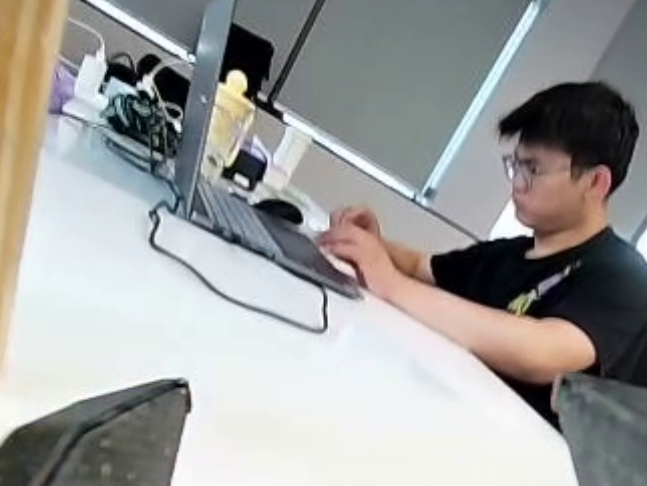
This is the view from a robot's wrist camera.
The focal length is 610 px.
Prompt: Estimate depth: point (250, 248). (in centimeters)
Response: 73.8 centimeters, roughly.

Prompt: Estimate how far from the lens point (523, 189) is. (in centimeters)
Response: That's 97.8 centimeters.

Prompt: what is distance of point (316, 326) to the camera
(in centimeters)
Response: It's 56.5 centimeters away.

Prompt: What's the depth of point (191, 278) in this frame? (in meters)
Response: Around 0.506 meters.

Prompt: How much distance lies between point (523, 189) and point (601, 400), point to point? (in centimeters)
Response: Around 94.7 centimeters, point to point.

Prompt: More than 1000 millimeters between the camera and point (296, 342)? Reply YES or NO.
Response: NO

